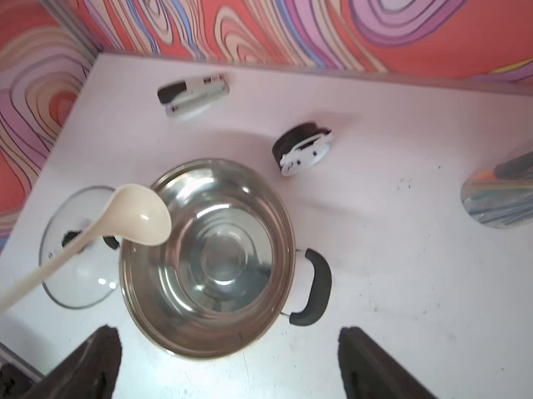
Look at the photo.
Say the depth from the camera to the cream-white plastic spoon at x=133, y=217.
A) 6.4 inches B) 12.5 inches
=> B)
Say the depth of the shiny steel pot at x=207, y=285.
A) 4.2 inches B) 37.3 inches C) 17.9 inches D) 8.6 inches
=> C)
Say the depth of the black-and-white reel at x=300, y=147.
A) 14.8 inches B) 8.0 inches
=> A)
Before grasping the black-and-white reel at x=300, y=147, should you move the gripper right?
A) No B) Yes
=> B)
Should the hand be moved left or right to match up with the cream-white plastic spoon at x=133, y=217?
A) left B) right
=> A)
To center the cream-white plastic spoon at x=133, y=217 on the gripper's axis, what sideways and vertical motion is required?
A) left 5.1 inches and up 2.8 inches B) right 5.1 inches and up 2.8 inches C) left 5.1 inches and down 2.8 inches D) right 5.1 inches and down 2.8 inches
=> C)
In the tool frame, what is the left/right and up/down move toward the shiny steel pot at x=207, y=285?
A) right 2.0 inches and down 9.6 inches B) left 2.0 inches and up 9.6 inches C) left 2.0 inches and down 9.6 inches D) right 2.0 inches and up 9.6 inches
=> C)
